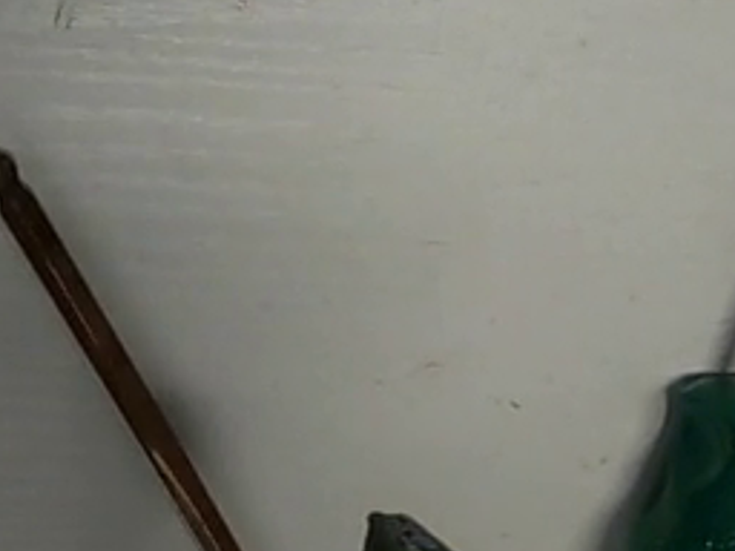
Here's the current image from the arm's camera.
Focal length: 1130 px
Query: closer to camera: the point at column 159, row 99 or the point at column 205, row 486?
Result: The point at column 159, row 99, I think.
